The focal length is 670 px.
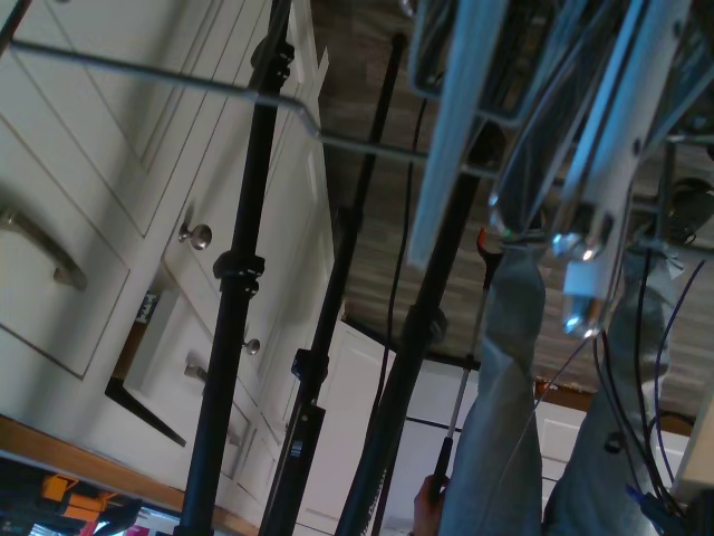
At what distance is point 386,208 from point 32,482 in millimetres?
1314

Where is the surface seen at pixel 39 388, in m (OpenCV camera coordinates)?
(-0.300, 0.106, 0.619)

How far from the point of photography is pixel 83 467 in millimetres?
744

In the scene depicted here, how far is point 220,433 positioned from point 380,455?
0.143 meters

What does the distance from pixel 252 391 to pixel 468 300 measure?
115.4 centimetres

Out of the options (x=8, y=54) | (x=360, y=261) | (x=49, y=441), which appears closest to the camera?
(x=8, y=54)

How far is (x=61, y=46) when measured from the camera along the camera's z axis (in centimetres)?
53.5

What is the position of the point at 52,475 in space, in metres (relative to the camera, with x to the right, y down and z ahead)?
(-0.451, 0.292, 0.971)

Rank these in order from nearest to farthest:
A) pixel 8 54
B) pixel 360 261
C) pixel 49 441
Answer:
pixel 8 54 < pixel 49 441 < pixel 360 261

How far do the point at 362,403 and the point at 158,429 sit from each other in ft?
6.648

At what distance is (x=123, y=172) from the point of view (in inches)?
26.39

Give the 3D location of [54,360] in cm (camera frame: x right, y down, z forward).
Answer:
(-29.1, 8.2, 62.9)

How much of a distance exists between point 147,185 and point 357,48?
2.725 ft

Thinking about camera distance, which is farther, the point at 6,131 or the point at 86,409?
the point at 86,409

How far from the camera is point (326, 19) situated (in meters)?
1.376

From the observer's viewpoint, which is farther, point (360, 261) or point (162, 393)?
point (360, 261)

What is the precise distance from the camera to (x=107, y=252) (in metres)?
0.676

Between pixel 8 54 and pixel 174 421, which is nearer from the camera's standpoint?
pixel 8 54

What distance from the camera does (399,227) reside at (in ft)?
6.976

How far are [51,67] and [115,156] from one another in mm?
131

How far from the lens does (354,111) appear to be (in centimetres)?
161.8

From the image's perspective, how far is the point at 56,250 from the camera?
570mm

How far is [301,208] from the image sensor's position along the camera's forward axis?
1.540 meters
